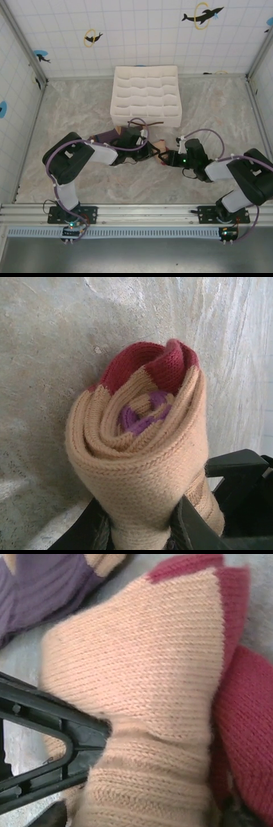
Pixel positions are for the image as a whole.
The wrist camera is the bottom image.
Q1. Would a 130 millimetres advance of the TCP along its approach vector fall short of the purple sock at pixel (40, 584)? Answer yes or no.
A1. Yes.

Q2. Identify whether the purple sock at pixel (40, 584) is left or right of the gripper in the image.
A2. Left.

